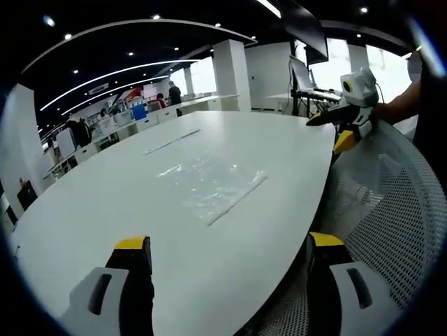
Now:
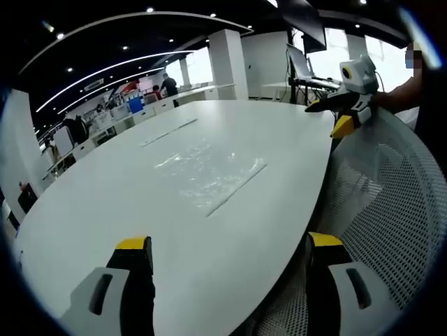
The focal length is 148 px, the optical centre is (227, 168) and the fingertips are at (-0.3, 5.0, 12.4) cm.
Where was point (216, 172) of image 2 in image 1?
[217, 183]
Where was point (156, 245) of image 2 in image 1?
[155, 248]
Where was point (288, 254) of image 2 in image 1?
[287, 263]
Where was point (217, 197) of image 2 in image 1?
[218, 207]
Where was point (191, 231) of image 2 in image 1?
[192, 239]
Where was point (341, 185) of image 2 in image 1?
[342, 197]
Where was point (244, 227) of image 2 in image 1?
[244, 237]
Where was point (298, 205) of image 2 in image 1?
[297, 217]
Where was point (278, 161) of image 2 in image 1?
[279, 174]
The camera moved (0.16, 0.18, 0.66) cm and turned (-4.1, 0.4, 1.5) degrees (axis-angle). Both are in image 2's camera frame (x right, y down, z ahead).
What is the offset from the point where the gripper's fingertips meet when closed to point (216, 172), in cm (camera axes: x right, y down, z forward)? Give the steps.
In image 1: (217, 183)
Lens distortion: small
Corrected for the turn = (217, 183) rotated by (4.1, -0.4, -1.5) degrees = (216, 173)
Shift in y = 173 − 172 = 1 px, too small to triangulate
Depth by eye ≈ 31.2 cm
Right of the camera = (x − centre x) × depth / focal length = (216 − 227) × 31.2 / 148 = -2.3 cm
Down from the camera = (y − centre y) × depth / focal length = (172 − 168) × 31.2 / 148 = 0.8 cm
From the fingertips = (right, down, depth) − fingertips = (-2.3, 0.8, 31.2) − (-0.3, 5.0, 12.4) = (-2.0, -4.2, 18.8) cm
Between the fingers? no
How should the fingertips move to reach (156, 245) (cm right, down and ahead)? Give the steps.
In image 1: (155, 248)
Lens distortion: too large to triangulate
Depth by eye ≈ 18.2 cm
Right of the camera ≈ -10.7 cm
Down from the camera ≈ 11.5 cm
From the fingertips = (right, down, depth) − fingertips = (-10.7, 11.5, 18.2) − (-0.3, 5.0, 12.4) = (-10.4, 6.5, 5.8) cm
Between the fingers? no
